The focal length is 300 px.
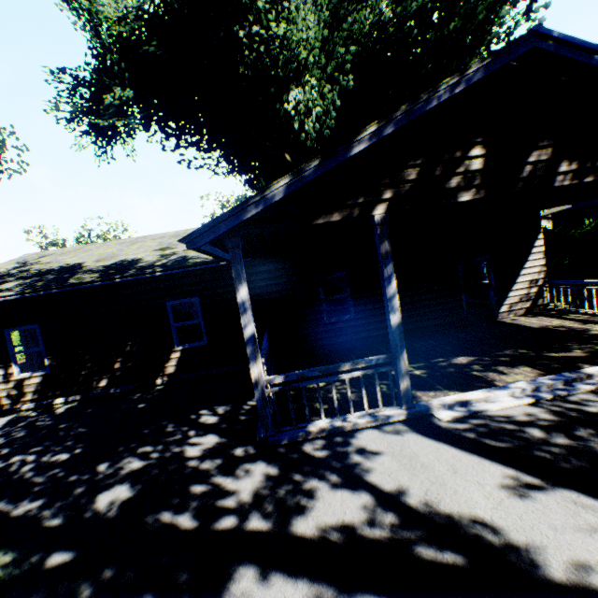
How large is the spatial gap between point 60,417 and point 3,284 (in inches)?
178

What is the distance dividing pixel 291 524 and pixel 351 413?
2.16 meters

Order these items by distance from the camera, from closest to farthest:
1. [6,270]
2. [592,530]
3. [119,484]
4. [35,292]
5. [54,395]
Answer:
[592,530] → [119,484] → [35,292] → [54,395] → [6,270]

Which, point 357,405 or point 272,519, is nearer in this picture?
point 272,519

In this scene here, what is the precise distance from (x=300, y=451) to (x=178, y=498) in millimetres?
1874

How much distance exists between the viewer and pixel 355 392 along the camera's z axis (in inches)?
256

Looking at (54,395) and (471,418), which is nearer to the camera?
(471,418)

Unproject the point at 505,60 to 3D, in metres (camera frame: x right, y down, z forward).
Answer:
(3.10, -3.57, 4.48)

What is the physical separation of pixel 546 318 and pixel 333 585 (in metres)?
10.6

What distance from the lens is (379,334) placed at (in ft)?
33.9

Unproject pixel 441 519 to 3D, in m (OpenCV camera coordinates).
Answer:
(1.54, 2.38, 3.23)

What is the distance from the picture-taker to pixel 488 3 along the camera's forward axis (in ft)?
37.4

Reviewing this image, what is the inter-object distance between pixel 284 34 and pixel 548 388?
14.9 metres

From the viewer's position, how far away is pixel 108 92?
17.6 m

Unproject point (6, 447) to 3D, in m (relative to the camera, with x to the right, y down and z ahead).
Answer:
(-6.88, 3.48, 7.02)

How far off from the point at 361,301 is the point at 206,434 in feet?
20.9

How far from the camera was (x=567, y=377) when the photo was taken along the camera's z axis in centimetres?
543

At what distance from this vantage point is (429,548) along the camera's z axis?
293 cm

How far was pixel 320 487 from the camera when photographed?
400cm

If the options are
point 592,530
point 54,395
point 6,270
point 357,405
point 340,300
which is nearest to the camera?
point 592,530

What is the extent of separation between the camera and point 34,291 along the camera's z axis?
8.09 metres

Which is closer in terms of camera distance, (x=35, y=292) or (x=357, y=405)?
(x=357, y=405)

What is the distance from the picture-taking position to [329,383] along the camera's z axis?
23.9ft
